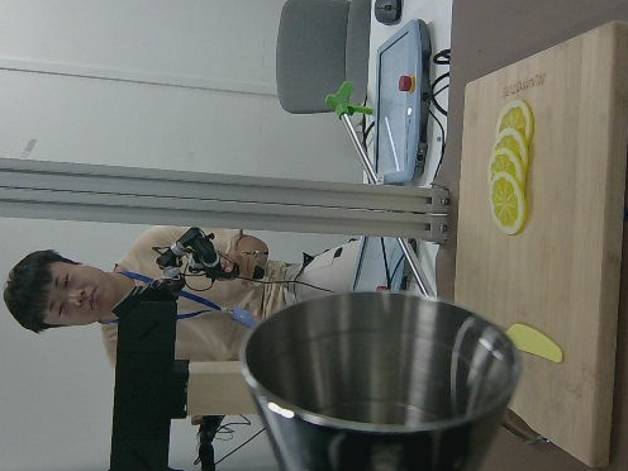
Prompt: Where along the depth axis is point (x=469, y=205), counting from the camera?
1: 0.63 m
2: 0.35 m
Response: 1

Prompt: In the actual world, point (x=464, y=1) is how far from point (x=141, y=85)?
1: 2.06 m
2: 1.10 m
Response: 1

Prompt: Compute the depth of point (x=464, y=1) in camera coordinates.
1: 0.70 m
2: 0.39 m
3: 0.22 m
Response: 1

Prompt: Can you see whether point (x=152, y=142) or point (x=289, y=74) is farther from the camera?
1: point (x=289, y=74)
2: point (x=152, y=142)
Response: 2

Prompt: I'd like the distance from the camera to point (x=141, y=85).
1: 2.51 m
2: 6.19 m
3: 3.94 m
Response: 1

